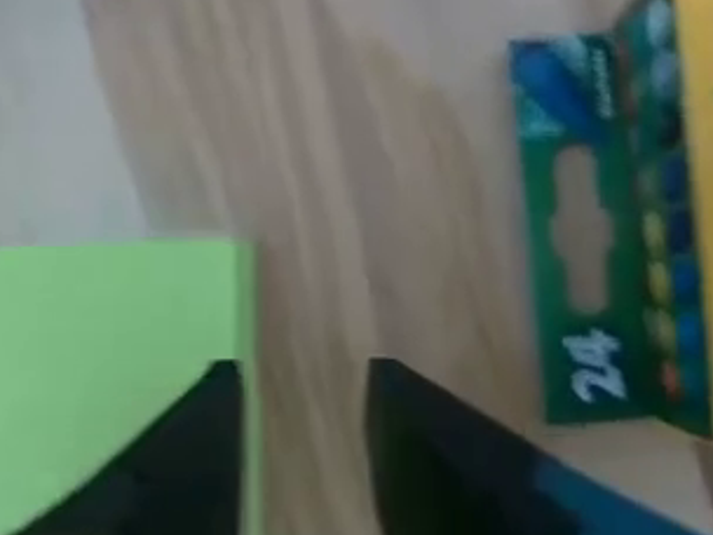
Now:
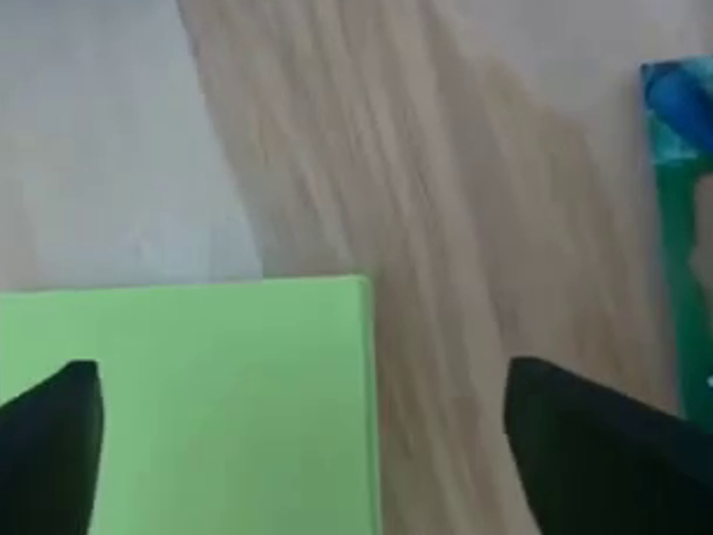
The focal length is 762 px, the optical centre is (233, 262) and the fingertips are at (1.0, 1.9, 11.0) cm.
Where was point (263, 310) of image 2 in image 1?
[144, 272]
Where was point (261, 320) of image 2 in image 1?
[141, 281]
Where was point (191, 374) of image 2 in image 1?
[72, 334]
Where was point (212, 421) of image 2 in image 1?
[91, 382]
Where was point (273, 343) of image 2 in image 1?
[152, 304]
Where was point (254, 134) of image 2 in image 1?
[143, 104]
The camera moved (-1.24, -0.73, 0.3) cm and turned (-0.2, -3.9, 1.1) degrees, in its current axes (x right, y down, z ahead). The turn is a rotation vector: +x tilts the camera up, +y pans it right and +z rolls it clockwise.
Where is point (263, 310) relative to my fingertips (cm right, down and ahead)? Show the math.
In image 1: (144, 272)
Lens distortion: small
Without the rotation = (144, 272) rotated by (0.2, 3.9, -1.1) degrees = (196, 270)
Parallax in x = 196 - 263 = -67 px
Pixels from centre = 196 - 233 = -37 px
Depth = (focal length * move right - pixels from centre * move ahead) / parallax = (762 * (-1.24) - (-37) * 0.3) / (-67) = (-944.88 - (-11.1)) / (-67) = -933.78 / (-67) = 13.9 cm
Right of the camera = (x - centre x) * depth / focal length = (263 - 233) * 13.9 / 762 = 0.5 cm
Down from the camera = (y - centre y) * depth / focal length = (310 - 262) * 13.9 / 762 = 0.9 cm
Offset = (right, down, depth) - fingertips = (0.5, 0.9, 13.9) - (1.0, 1.9, 11.0) = (-0.5, -1.0, 2.9) cm
Between the fingers? no
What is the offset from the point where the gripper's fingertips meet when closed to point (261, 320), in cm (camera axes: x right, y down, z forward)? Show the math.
In image 1: (141, 281)
Lens distortion: small
Without the rotation = (141, 281) rotated by (0.2, 3.9, -1.1) degrees = (194, 279)
Parallax in x = 194 - 261 = -67 px
Pixels from centre = 194 - 233 = -39 px
Depth = (focal length * move right - pixels from centre * move ahead) / parallax = (762 * (-1.24) - (-39) * 0.3) / (-67) = (-944.88 - (-11.7)) / (-67) = -933.18 / (-67) = 13.9 cm
Right of the camera = (x - centre x) * depth / focal length = (261 - 233) * 13.9 / 762 = 0.5 cm
Down from the camera = (y - centre y) * depth / focal length = (320 - 262) * 13.9 / 762 = 1.1 cm
Offset = (right, down, depth) - fingertips = (0.5, 1.1, 13.9) - (1.0, 1.9, 11.0) = (-0.5, -0.8, 2.9) cm
Between the fingers? no
